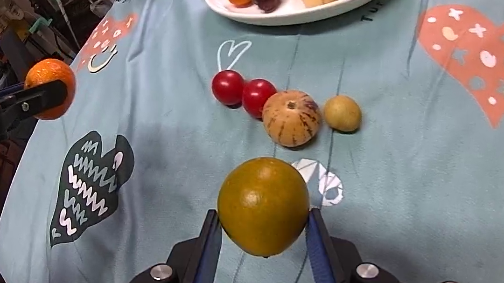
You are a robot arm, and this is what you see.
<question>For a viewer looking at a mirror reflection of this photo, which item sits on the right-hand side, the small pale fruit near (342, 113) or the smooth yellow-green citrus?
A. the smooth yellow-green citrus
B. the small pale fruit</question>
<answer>A</answer>
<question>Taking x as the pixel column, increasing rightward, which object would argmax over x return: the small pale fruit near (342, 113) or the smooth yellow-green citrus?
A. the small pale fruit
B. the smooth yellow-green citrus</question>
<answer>A</answer>
